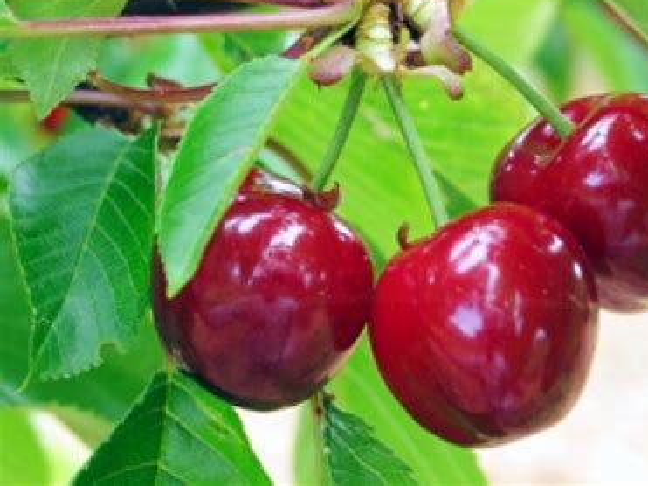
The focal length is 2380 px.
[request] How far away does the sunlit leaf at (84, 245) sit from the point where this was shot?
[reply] 275 mm
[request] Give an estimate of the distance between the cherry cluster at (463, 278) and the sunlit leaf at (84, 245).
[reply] 58 mm
